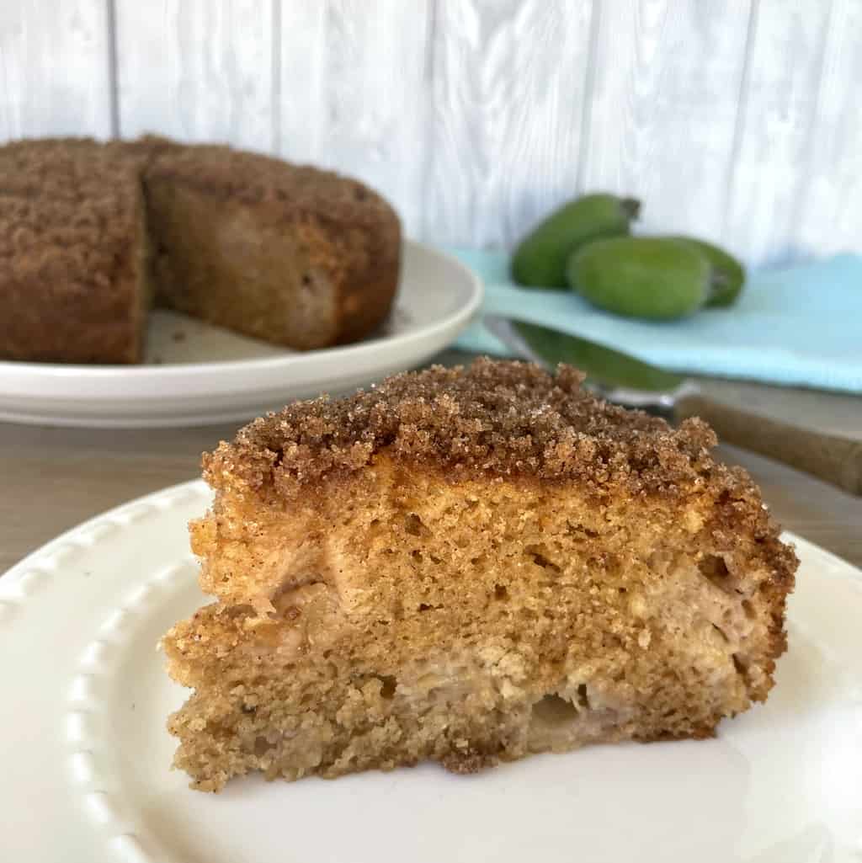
Input: Depth to the green feijoa fruit at (x=641, y=276), please.
Output: About 540 millimeters
Input: What does the green feijoa fruit at (x=641, y=276) measure lengthwise?
Output: About 55 millimeters
